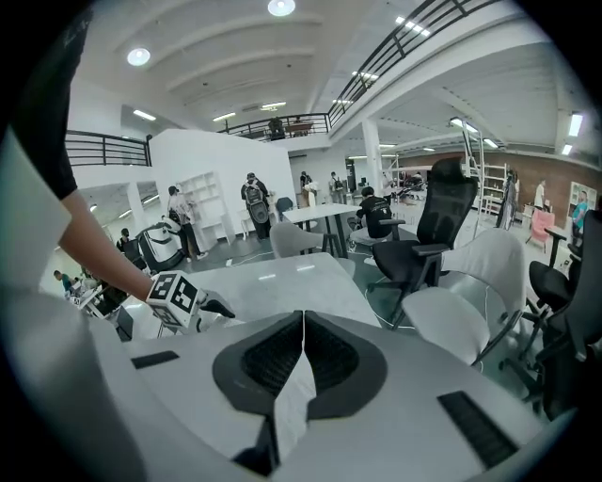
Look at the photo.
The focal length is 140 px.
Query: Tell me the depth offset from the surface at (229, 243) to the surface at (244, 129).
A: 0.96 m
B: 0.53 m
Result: A
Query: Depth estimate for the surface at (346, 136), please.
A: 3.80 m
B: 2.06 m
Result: A
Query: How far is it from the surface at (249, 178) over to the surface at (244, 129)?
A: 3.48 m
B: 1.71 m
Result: A
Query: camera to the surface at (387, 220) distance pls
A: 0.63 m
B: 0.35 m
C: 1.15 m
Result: C
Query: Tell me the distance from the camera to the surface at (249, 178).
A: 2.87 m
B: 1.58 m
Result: A
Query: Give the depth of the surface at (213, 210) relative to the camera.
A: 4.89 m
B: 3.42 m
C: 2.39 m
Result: B
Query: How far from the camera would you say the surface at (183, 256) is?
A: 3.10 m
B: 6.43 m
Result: A
